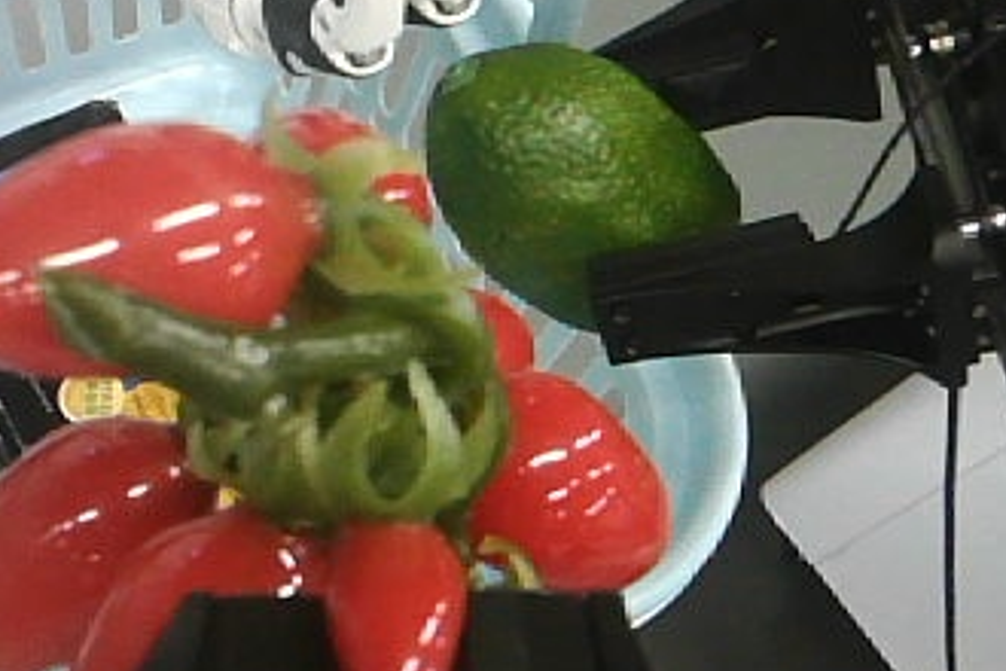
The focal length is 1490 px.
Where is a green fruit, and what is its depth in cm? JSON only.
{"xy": [562, 163], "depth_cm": 33.1}
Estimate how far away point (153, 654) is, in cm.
9.6
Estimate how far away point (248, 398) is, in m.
0.114
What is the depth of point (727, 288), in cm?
29.8
